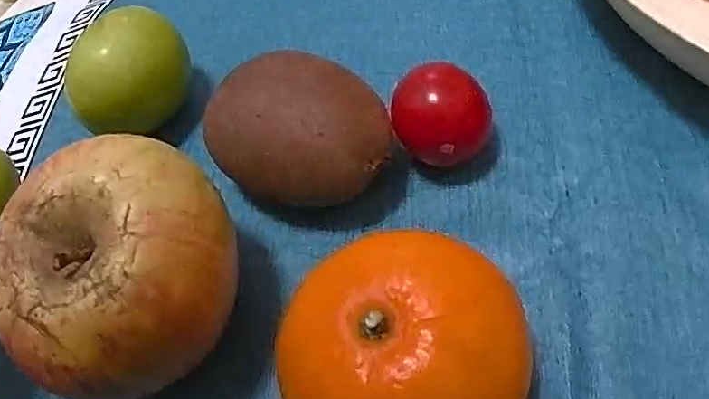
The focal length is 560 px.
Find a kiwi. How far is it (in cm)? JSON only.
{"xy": [297, 126], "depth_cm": 14.6}
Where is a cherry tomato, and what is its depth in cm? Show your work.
Location: (440, 111)
Edges: (406, 73), (475, 157)
Apparent span = √((475 − 406)² + (157 − 73)²) = 109 px
True span ≈ 3.2 cm
Distance = focal length × true span / apparent span = 560 × 3.2 / 109 = 16.4 cm
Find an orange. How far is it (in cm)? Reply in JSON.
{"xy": [404, 357], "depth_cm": 10.2}
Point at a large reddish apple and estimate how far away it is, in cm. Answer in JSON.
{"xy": [111, 267], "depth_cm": 10.8}
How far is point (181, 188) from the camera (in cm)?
12.2
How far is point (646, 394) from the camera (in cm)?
13.3
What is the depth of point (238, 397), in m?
0.147
